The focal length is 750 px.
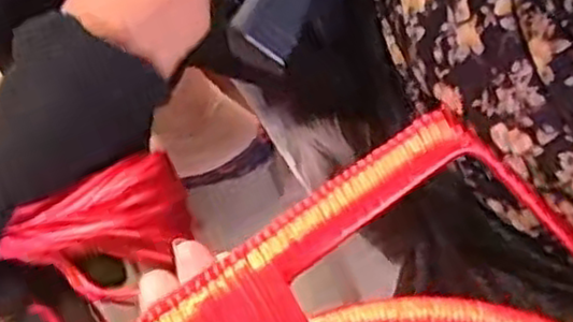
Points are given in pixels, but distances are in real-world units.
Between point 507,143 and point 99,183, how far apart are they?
16.8 cm

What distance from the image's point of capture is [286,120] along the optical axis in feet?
1.592

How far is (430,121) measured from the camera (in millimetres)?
337

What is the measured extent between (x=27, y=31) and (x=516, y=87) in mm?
200

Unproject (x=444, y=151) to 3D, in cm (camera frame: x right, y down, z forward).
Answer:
(6.7, -0.4, 33.3)

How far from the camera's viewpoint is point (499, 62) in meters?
0.289

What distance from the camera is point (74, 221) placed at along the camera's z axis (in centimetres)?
31.3

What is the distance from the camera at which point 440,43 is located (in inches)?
12.25

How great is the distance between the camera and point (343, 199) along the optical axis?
314 mm

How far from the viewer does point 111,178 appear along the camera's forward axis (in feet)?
1.047

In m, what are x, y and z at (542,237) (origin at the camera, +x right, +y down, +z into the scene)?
(0.108, 0.032, 0.336)

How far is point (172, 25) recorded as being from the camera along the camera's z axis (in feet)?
1.122

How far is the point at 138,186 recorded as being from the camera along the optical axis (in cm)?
32.4

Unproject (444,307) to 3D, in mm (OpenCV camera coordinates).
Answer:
(60, 57, 303)
